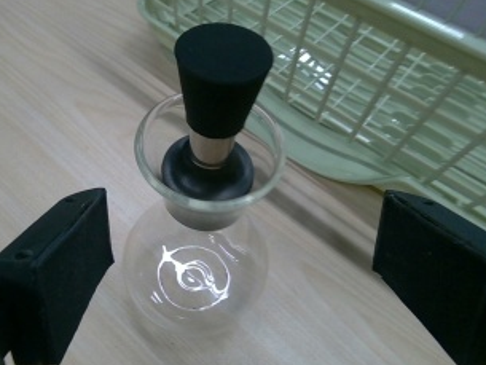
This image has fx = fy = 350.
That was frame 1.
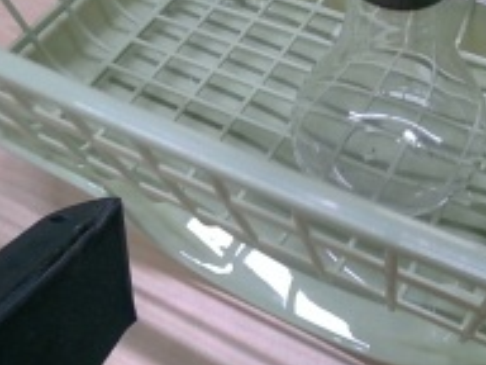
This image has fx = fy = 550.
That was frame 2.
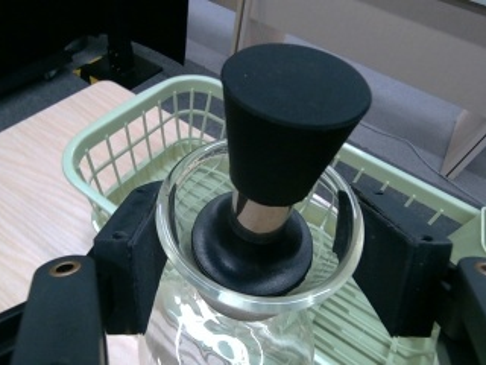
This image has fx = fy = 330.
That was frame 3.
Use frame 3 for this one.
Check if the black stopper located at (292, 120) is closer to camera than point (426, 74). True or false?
true
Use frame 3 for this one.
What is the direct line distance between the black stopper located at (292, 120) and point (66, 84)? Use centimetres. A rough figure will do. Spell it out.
one hundred eighty centimetres
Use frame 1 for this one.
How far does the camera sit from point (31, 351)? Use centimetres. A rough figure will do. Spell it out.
seven centimetres
